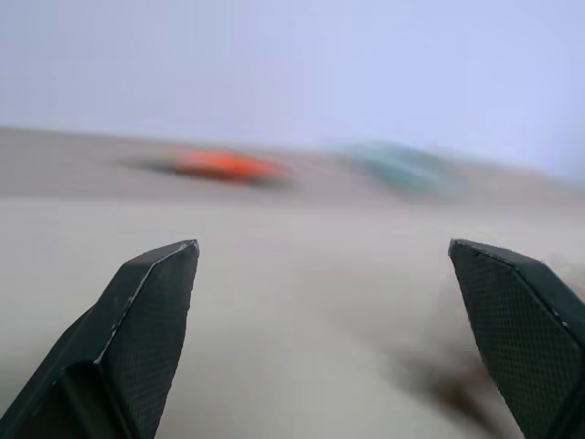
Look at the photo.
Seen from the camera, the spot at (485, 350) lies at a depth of 84mm.
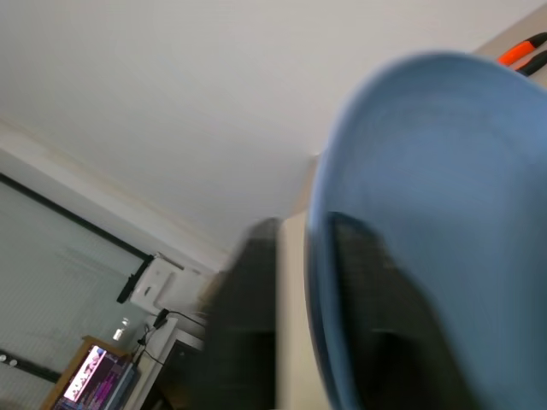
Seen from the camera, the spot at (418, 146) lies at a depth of 129mm.
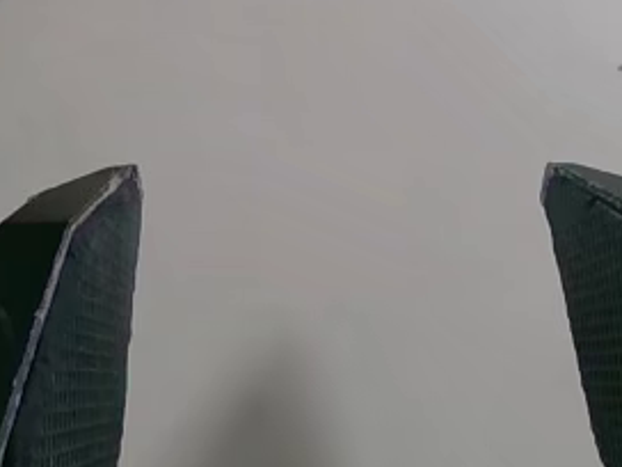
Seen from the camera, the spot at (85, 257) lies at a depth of 83mm.
